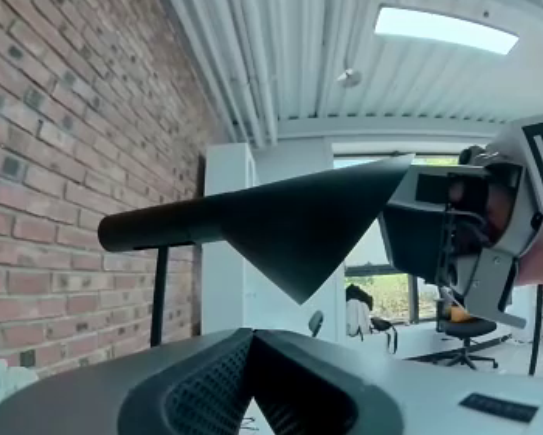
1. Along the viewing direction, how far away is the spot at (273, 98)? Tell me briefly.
Roughly 2.42 m from the viewpoint.
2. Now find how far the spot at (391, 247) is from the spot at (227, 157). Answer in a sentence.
I'd say 1.32 m.
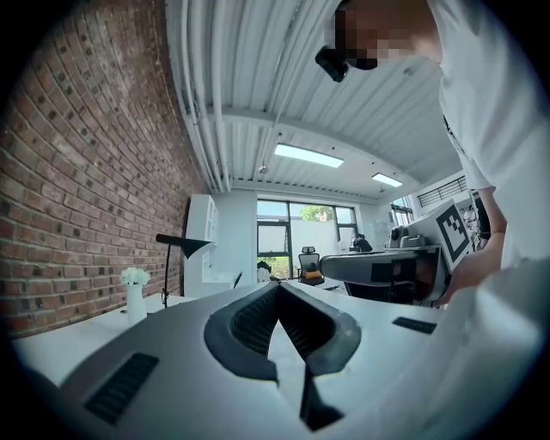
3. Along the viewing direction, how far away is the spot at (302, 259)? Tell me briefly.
Roughly 3.04 m from the viewpoint.
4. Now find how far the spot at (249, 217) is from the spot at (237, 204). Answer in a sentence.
I'd say 0.43 m.
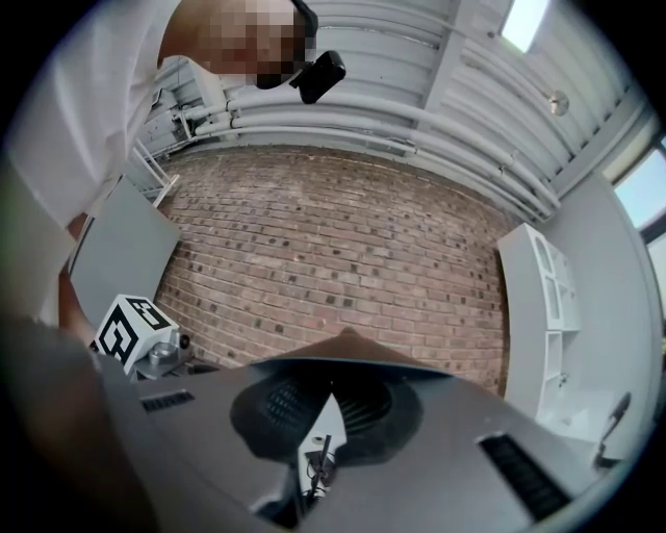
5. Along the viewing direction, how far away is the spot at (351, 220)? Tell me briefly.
Roughly 0.87 m from the viewpoint.
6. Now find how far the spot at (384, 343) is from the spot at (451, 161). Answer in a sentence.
I'd say 1.52 m.
